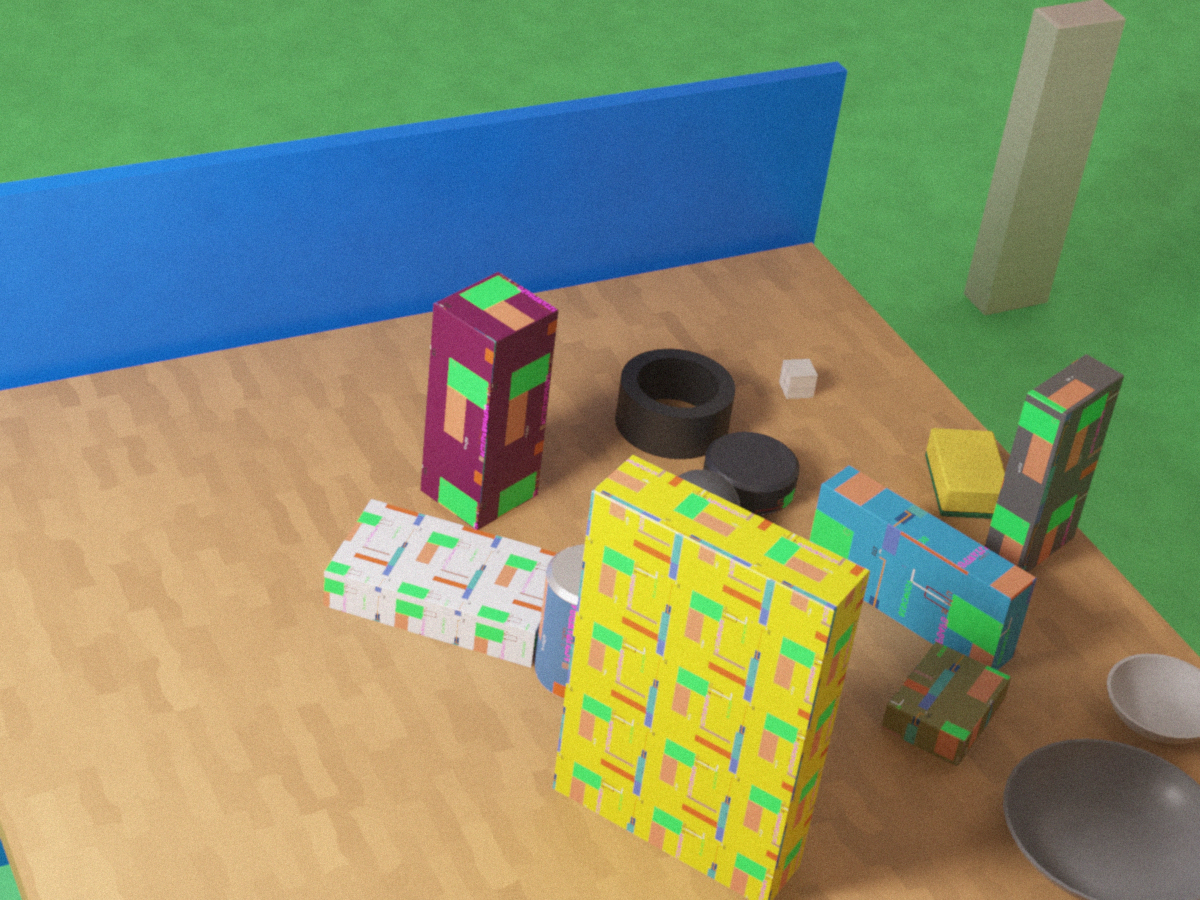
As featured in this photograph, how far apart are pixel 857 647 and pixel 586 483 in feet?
0.969

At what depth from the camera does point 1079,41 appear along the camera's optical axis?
10.399ft

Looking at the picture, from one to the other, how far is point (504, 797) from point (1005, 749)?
1.342 feet

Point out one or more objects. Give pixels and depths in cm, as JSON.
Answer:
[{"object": "bowl", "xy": [1106, 821], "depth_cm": 173.1}, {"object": "box", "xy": [441, 581], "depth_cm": 181.4}]

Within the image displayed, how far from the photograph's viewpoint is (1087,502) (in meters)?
3.103

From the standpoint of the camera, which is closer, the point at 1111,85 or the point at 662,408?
the point at 662,408

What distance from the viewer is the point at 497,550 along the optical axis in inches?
72.89

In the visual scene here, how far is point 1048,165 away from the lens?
3297 millimetres

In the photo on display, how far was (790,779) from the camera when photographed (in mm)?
1549

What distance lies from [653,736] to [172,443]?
1.961 feet

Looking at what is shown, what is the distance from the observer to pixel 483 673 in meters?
1.793

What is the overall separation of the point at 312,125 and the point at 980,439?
1895 millimetres

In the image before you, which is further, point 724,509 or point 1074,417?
point 1074,417

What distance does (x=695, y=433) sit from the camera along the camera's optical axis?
6.634 feet

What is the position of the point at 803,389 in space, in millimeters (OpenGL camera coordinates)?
(194, 58, -2126)

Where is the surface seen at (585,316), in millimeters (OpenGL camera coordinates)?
(-14, 132, -2201)

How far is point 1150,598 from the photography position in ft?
9.694
